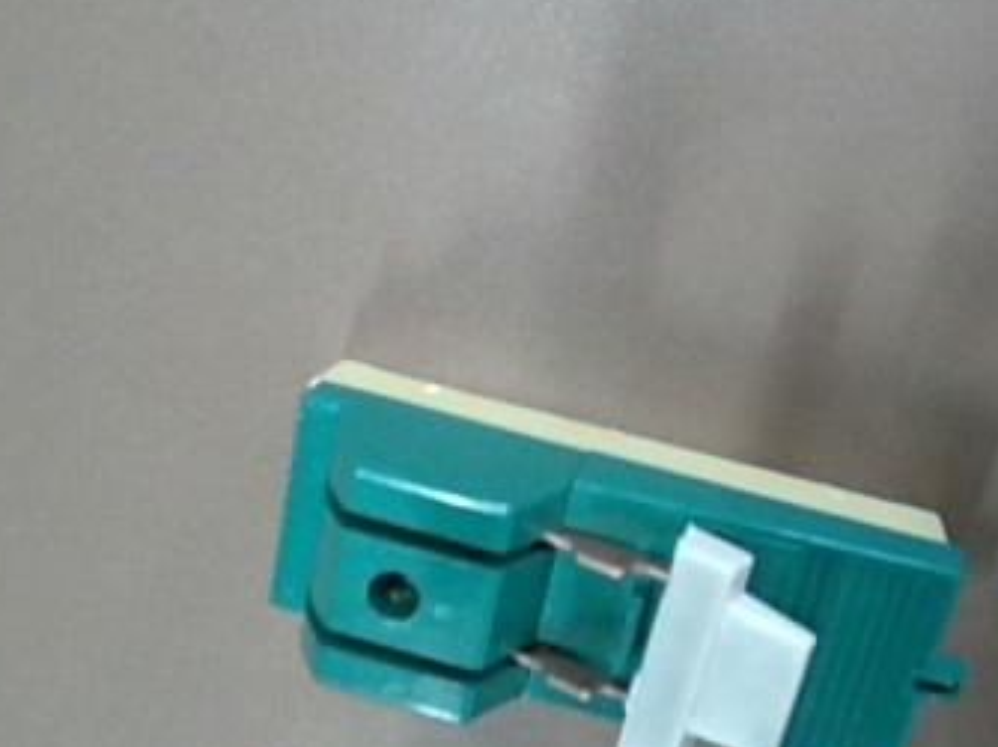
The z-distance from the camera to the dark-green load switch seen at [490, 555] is 0.181 m.
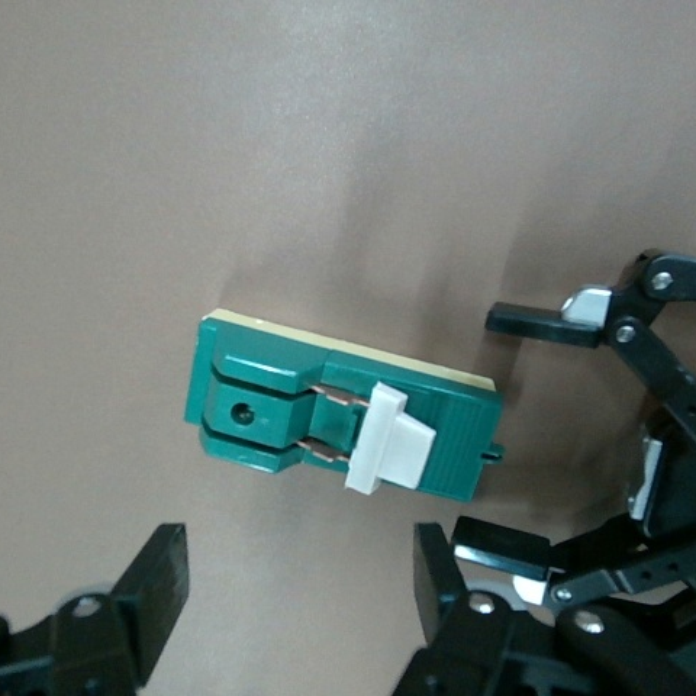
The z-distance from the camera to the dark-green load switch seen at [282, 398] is 0.191 m.
